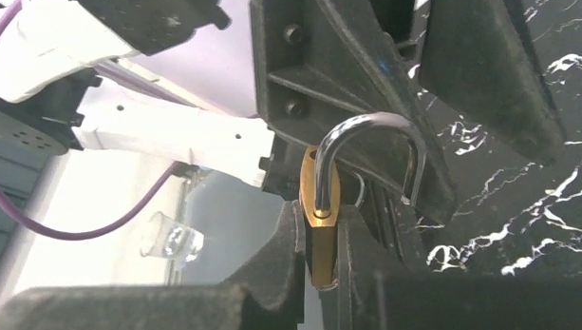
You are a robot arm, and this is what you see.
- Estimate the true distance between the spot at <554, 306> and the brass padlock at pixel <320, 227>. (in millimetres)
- approx 89 millimetres
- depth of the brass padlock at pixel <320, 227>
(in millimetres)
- Roughly 119 millimetres from the viewpoint.
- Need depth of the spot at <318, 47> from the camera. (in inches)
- Somewhere near 5.7 inches.
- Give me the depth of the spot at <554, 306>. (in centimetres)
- Around 3.1 centimetres.
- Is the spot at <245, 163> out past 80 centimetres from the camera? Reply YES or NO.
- NO
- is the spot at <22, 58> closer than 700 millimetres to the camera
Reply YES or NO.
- YES
